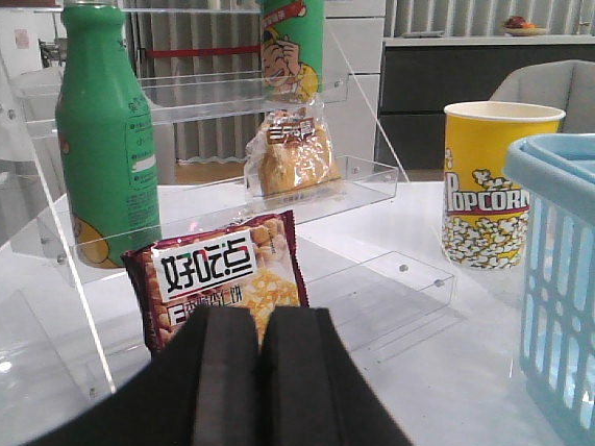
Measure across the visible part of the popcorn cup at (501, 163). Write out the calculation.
Actual size ≈ 19.7 cm
Opposite edges: (493, 268), (506, 102)
Size in pixels = √((506 - 493)² + (268 - 102)²) = 167 px
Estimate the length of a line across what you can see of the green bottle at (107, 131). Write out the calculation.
Actual size ≈ 6.4 cm
Opposite edges: (59, 137), (153, 127)
Size in pixels = √((153 - 59)² + (137 - 127)²) = 95 px
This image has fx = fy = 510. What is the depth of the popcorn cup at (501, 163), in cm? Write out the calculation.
Depth = focal length × actual size / size in pixels = 510 × 19.7 / 167 = 60.2 cm
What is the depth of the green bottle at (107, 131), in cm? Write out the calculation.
Depth = focal length × actual size / size in pixels = 510 × 6.4 / 95 = 34.4 cm
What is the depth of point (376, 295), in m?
0.547
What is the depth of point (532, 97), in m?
1.644
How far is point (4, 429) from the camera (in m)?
0.367
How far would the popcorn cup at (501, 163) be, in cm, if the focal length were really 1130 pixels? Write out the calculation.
Depth = focal length × actual size / size in pixels = 1130 × 19.7 / 167 = 133.3 cm
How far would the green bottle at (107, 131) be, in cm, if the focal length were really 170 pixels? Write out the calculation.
Depth = focal length × actual size / size in pixels = 170 × 6.4 / 95 = 11.5 cm
